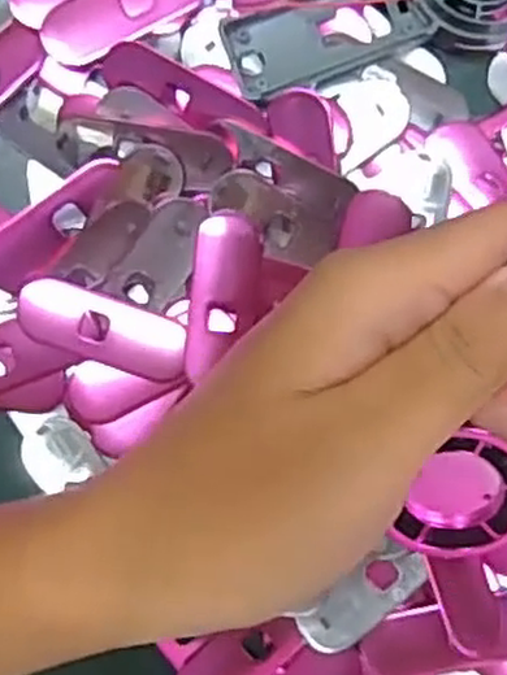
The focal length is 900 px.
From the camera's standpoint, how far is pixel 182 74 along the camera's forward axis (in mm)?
249

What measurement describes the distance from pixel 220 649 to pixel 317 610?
0.031 meters

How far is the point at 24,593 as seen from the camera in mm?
183

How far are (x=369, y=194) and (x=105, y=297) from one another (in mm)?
79

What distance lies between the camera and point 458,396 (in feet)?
0.566

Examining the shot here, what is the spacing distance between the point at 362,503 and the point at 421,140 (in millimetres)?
126

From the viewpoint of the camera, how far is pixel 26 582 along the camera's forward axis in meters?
0.183

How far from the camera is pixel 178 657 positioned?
264 mm

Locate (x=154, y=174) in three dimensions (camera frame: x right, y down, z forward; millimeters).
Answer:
(-28, -46, 249)

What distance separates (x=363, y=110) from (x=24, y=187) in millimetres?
99

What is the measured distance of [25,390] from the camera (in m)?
0.257

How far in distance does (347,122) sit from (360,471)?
120 millimetres

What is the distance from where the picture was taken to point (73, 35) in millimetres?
253

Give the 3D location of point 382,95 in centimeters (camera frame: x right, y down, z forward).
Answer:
(3.6, -6.8, 25.0)

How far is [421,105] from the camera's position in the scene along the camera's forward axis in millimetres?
257

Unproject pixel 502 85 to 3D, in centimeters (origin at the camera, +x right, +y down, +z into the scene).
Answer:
(7.2, -7.3, 25.7)

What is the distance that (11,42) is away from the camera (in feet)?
0.838
